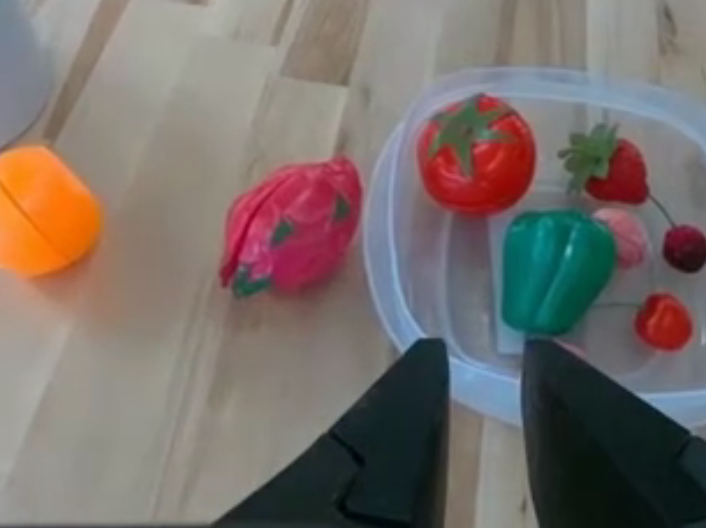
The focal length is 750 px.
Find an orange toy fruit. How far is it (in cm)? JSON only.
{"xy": [24, 202], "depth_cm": 30.0}
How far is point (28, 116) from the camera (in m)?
0.38
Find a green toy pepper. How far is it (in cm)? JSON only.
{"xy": [559, 242], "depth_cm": 31.0}
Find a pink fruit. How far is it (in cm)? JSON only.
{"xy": [297, 216], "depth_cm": 31.3}
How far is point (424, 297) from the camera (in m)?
0.34
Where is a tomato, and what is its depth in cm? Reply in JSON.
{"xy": [477, 147], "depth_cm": 33.1}
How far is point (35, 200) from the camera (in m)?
0.30
